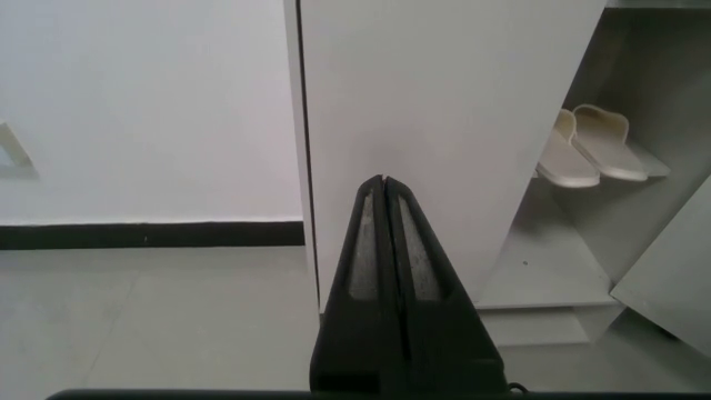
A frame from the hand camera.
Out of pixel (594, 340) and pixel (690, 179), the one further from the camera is pixel (594, 340).
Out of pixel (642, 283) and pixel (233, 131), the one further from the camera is pixel (233, 131).
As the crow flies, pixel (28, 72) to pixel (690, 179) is 960 millimetres.
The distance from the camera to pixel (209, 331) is 671 millimetres.
